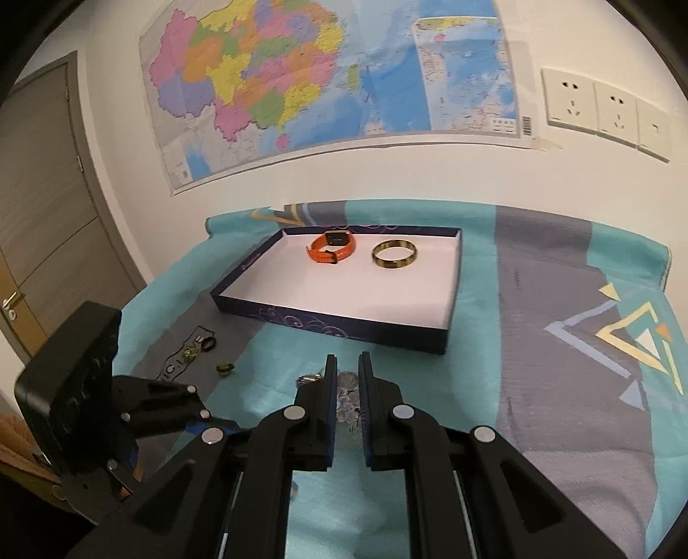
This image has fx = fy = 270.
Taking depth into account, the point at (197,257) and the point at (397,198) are 44.8 centimetres apart.
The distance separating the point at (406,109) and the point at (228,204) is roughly 48.9 centimetres.
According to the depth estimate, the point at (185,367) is 26.5 centimetres from the camera.
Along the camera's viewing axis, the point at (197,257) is 52.9 centimetres out.
